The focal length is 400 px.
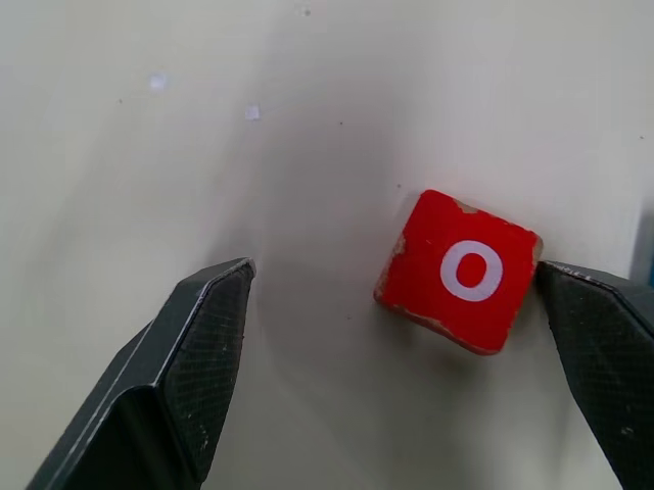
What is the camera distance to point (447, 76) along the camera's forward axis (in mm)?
117

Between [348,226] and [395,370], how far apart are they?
0.04 m

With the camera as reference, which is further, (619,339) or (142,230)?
(142,230)

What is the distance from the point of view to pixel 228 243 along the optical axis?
0.351 ft

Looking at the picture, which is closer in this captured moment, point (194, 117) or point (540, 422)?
point (540, 422)

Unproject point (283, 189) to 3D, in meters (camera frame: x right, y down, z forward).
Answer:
(-0.010, -0.015, 0.111)

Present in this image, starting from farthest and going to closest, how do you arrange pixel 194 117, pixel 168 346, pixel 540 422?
pixel 194 117
pixel 540 422
pixel 168 346

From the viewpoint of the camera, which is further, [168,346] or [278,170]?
[278,170]

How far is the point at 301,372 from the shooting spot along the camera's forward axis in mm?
96

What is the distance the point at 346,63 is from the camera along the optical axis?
12.0 centimetres

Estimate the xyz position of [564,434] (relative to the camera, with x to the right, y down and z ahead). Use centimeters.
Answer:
(5.4, 4.3, 8.9)

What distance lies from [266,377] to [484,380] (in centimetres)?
5.2

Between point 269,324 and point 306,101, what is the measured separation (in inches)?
2.54

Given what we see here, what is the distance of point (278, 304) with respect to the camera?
0.334ft

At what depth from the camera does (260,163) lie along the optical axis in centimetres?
11.3

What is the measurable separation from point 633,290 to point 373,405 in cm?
5.7

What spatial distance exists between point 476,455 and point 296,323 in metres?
0.05

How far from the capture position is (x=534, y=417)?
0.09m

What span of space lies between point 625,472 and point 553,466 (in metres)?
0.02

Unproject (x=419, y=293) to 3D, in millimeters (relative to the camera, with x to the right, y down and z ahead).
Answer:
(23, 11, 93)

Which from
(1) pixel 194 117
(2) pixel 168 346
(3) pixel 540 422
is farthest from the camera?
(1) pixel 194 117

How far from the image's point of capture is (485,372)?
9.5 cm

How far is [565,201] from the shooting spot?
0.10 metres
